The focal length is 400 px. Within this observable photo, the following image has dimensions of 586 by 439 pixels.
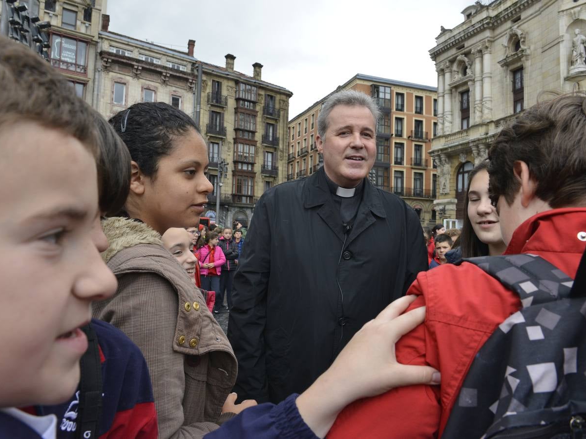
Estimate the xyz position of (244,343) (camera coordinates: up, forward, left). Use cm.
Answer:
(-77, 249, 30)

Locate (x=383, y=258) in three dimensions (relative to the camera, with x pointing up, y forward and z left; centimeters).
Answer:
(-24, 251, -56)

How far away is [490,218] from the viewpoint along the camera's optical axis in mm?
2743

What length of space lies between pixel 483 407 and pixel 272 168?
41.3 metres

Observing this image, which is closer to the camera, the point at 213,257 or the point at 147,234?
the point at 147,234

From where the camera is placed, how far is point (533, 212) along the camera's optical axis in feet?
3.69

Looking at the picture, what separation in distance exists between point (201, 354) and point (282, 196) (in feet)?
4.99

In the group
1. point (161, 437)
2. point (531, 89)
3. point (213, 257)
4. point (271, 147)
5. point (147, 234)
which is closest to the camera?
point (161, 437)

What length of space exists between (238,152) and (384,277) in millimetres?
38314

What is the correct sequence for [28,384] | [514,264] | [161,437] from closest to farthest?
[28,384], [514,264], [161,437]

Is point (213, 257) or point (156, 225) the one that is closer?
point (156, 225)

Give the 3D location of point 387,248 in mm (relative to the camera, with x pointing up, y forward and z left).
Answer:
(-179, 2543, -596)

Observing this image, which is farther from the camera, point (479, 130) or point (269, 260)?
point (479, 130)

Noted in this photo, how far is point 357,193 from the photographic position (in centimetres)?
284

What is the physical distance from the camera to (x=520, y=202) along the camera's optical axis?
3.85 ft

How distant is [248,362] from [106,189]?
5.79 feet

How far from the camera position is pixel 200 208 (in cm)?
187

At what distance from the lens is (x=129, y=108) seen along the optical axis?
183 centimetres

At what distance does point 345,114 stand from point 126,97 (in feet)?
100

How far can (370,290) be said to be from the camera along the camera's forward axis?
247cm

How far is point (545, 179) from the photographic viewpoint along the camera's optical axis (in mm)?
1073

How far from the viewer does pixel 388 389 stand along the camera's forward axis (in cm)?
96

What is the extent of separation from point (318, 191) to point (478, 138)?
26.9m
